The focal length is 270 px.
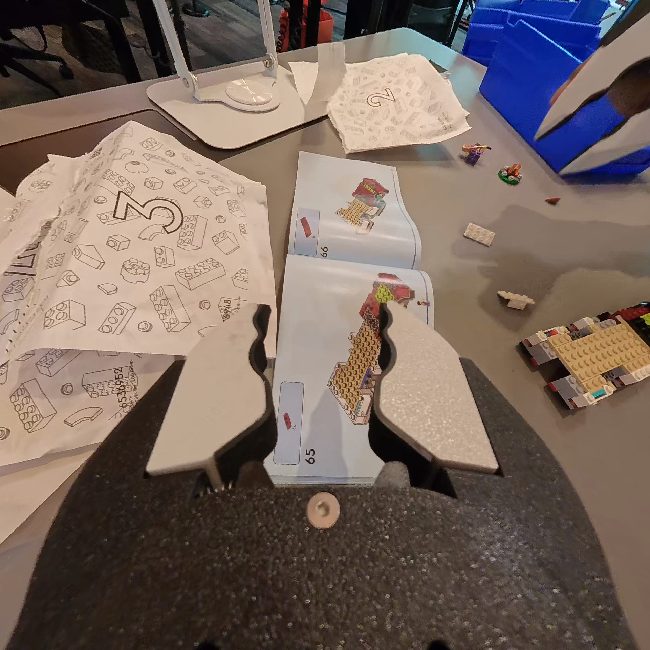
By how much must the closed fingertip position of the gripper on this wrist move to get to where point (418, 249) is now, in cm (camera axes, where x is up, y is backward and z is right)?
(6.4, -12.5, 9.3)

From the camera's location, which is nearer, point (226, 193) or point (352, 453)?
point (352, 453)

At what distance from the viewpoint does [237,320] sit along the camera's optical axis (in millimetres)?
110

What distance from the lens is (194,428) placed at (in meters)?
0.068

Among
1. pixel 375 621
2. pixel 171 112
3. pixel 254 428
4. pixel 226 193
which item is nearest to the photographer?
pixel 375 621

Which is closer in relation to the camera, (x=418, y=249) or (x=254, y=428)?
(x=254, y=428)

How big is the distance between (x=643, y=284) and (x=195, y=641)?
50.3 cm

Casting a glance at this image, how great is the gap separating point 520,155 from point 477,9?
20.00 inches

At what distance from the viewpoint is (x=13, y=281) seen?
18.2 centimetres

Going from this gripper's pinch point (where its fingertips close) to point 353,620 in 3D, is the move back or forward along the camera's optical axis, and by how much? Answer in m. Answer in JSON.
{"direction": "back", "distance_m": 0.106}

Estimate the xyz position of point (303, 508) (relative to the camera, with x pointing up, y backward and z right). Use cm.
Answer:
(-3.4, -5.0, -0.4)

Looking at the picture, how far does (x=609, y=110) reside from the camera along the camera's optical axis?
346 mm

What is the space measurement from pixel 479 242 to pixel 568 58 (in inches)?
12.77

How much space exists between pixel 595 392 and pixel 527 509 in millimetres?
240

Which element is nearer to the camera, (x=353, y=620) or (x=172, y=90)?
(x=353, y=620)

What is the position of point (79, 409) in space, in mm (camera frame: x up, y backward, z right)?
(-50, -162, -146)

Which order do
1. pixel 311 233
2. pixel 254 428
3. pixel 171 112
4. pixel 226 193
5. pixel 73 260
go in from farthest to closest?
1. pixel 171 112
2. pixel 311 233
3. pixel 226 193
4. pixel 73 260
5. pixel 254 428

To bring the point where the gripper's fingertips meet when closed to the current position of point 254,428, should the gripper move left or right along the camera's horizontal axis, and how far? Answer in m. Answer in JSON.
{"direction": "left", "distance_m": 0.017}

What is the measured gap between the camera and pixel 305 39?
2046 mm

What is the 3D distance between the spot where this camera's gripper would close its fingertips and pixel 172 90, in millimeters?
422

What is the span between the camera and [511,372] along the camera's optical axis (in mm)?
241

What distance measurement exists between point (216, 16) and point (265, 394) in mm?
4097

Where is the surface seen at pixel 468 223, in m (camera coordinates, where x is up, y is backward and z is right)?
(0.123, -0.333, 0.175)

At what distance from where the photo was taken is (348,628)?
38 millimetres

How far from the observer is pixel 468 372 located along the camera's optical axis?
0.279ft

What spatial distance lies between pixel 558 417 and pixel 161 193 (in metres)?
0.357

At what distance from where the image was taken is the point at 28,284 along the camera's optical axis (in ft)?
0.591
